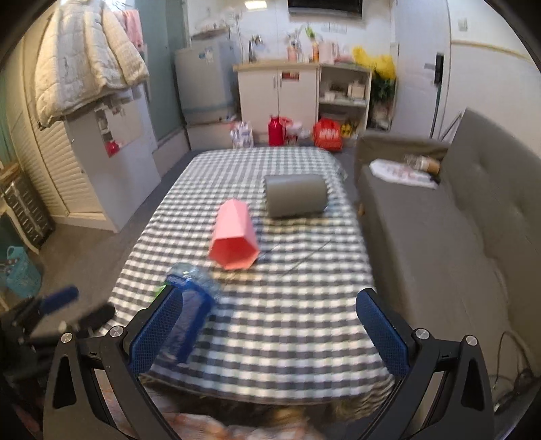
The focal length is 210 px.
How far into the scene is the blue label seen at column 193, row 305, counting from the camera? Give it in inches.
7.6 inches.

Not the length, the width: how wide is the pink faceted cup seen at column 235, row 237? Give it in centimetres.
5.8 centimetres.

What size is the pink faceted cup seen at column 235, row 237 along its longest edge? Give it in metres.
0.105 metres.

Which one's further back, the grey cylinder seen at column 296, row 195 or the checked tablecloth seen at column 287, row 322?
The grey cylinder.

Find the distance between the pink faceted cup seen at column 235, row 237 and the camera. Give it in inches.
9.8 inches.

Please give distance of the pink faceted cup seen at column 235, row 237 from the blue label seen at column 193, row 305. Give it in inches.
3.8 inches.

